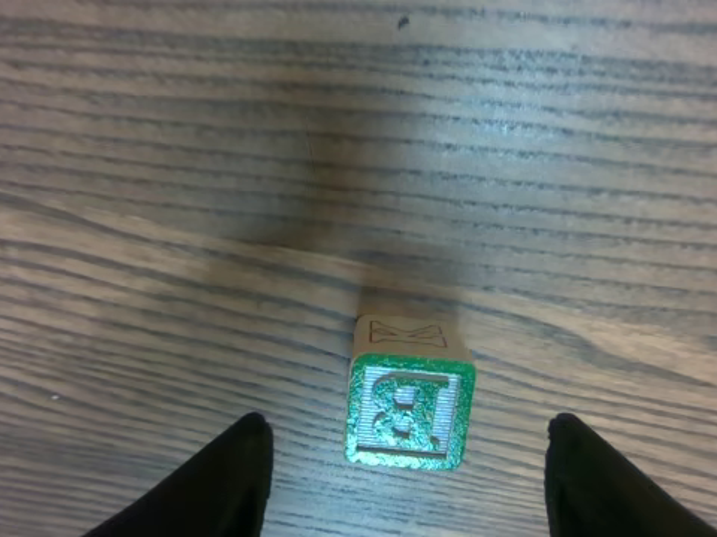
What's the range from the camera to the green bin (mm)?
not visible
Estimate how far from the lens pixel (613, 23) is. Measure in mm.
123
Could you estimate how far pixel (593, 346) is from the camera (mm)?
142
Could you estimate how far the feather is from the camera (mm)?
not found
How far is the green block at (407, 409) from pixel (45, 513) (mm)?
126
